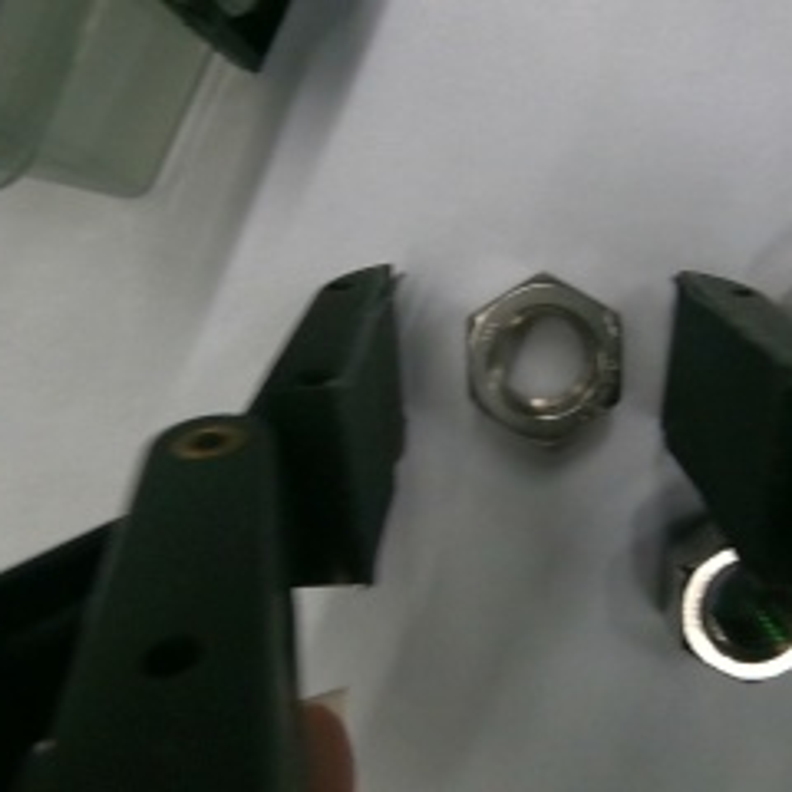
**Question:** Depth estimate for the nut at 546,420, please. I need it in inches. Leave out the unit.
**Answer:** 3.8

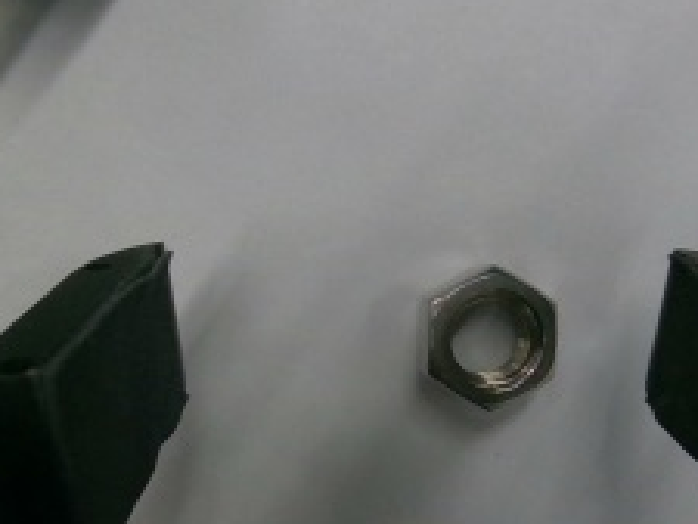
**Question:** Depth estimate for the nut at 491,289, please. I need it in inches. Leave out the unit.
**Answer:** 4.1

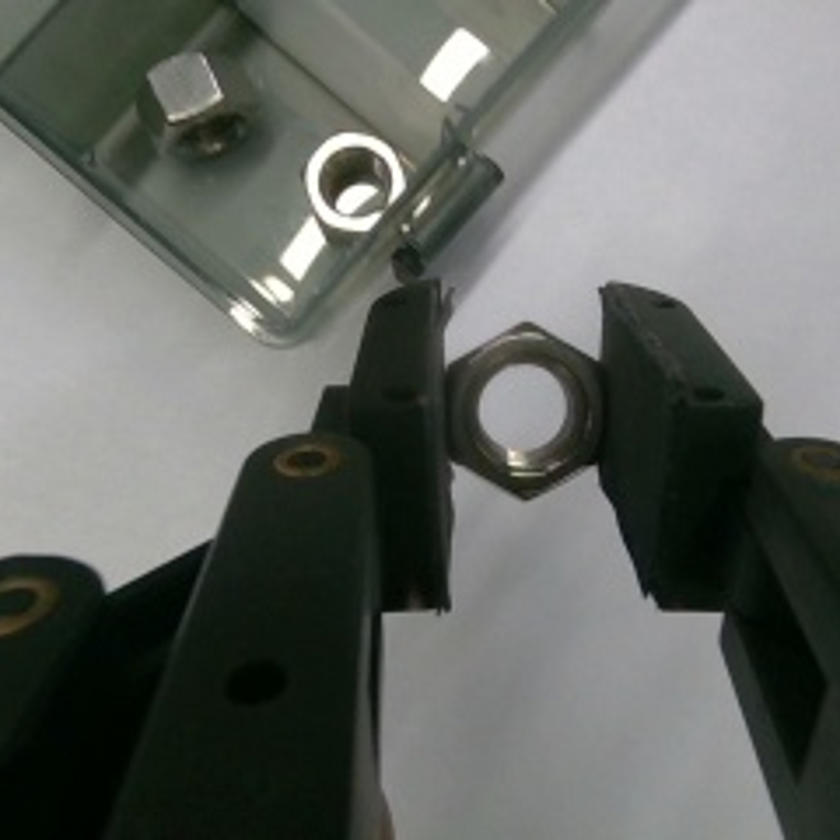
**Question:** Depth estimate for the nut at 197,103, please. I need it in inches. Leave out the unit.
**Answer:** 5.8

